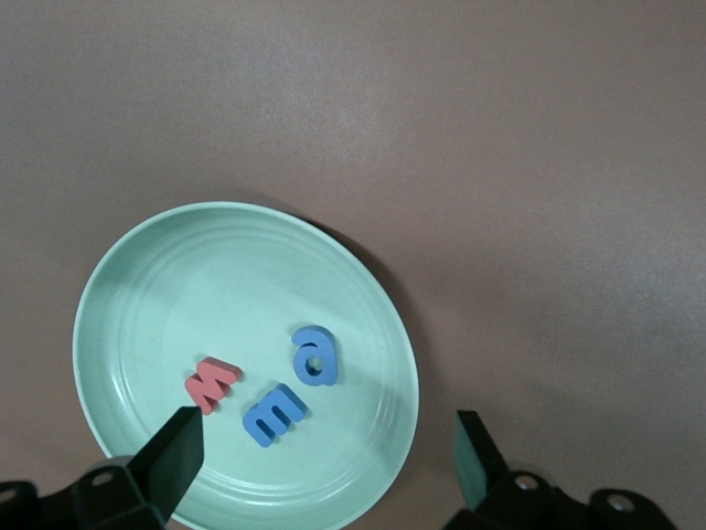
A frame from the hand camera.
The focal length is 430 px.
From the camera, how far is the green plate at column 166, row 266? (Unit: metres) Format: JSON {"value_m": 0.249}
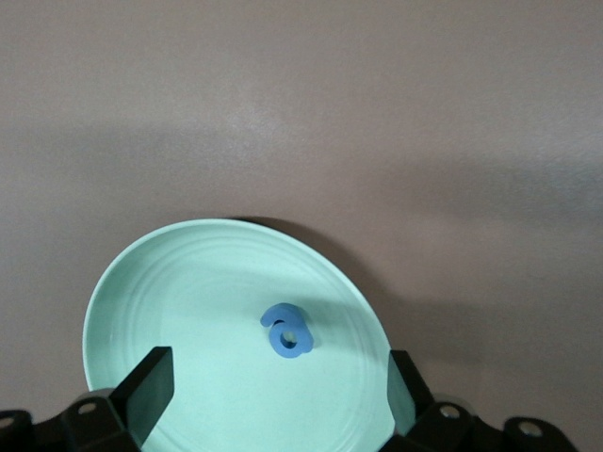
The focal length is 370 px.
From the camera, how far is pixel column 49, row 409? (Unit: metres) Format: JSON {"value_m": 0.289}
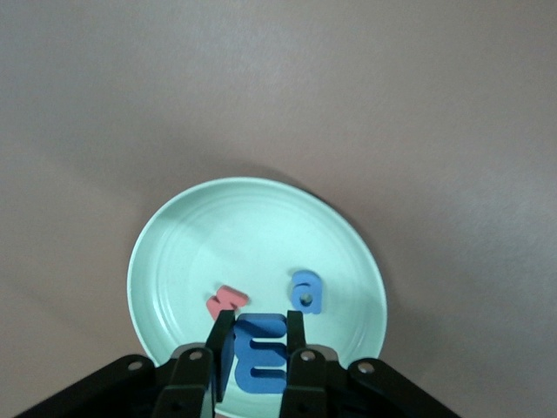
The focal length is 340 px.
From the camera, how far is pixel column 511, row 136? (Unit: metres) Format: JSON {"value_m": 0.222}
